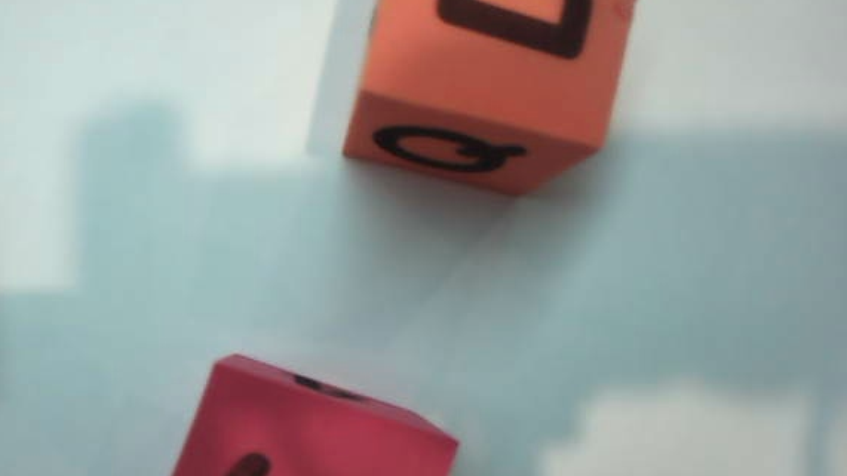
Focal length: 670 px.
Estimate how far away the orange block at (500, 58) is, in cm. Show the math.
Real size ≈ 5.0 cm
Opposite edges: (373, 30), (616, 84)
Size in the image = √((616 - 373)² + (84 - 30)²) = 249 px
Depth = focal length · real size / size in the image = 670 · 5.0 / 249 = 13.5 cm
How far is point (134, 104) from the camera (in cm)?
17.2
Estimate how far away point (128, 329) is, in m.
0.171
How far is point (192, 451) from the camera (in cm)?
12.4
